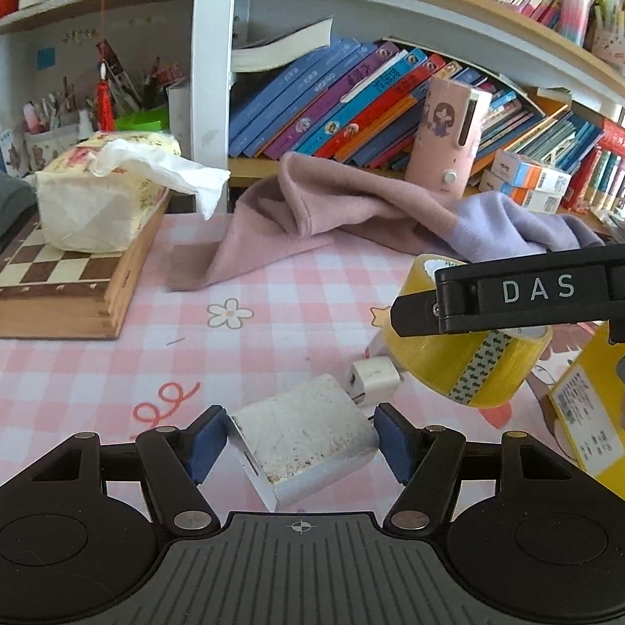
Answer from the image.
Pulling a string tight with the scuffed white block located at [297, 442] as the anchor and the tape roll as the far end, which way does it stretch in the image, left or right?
right
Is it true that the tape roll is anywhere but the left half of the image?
yes
